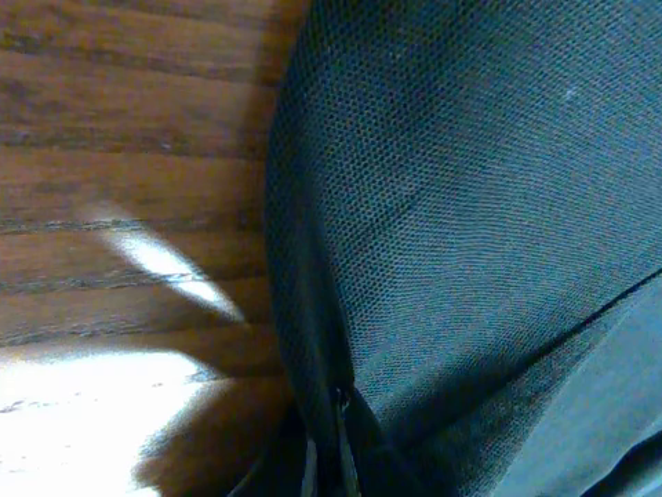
* **point column 275, row 398 distance to camera:** 10 cm.
* **the black fabric at column 462, row 207 camera distance:** 10 cm.
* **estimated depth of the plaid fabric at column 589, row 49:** No plaid fabric visible.
